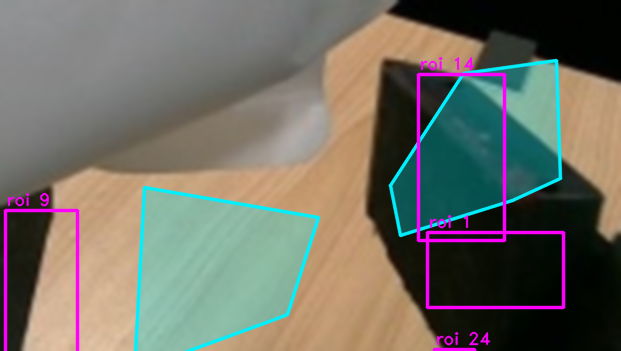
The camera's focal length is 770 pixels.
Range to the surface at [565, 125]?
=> 0.332 m
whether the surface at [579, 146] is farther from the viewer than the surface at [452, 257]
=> yes
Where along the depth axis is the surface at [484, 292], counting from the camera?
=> 0.080 m
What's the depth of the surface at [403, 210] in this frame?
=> 0.094 m
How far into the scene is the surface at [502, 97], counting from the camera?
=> 0.341 m
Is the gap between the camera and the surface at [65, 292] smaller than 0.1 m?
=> no
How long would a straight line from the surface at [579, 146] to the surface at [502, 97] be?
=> 0.036 m
